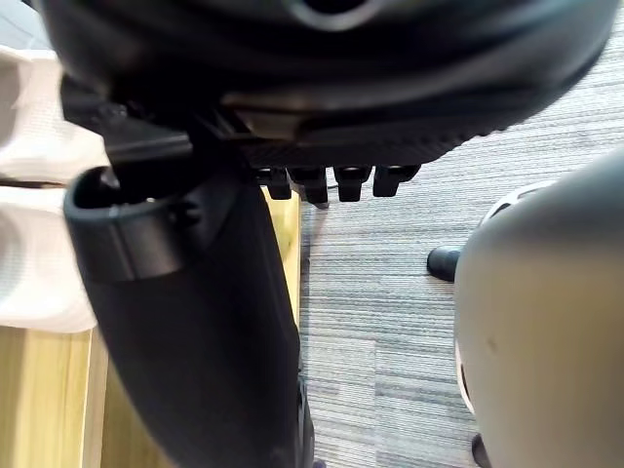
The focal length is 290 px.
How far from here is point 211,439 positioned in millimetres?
63

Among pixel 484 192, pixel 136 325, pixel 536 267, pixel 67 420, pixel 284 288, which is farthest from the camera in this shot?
pixel 484 192

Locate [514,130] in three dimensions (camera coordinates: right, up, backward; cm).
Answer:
(35.9, 19.5, -53.5)

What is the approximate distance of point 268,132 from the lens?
55 millimetres

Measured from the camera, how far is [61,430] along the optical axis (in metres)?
0.191

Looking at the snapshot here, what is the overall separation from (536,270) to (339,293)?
0.465 meters

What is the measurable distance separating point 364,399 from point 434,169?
0.464m

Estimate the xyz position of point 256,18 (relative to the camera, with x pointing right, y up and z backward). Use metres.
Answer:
(-0.008, 0.027, -0.036)

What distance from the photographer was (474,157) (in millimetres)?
552

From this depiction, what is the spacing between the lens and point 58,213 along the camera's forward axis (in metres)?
0.165

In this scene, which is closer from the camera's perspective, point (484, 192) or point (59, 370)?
point (59, 370)

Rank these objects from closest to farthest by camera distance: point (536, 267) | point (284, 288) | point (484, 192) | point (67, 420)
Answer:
1. point (284, 288)
2. point (536, 267)
3. point (67, 420)
4. point (484, 192)

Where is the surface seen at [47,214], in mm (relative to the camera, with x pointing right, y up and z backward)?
(-158, 13, -170)

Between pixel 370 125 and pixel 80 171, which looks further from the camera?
pixel 80 171

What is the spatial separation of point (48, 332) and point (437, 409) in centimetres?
56.3

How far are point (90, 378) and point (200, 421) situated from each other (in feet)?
0.615

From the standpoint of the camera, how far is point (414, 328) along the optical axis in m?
0.548

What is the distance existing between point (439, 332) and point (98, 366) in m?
0.508

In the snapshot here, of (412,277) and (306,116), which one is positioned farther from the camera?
(412,277)

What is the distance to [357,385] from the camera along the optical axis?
0.566 meters

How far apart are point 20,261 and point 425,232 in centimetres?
54.9

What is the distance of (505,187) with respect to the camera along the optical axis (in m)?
0.528

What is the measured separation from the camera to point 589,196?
140mm
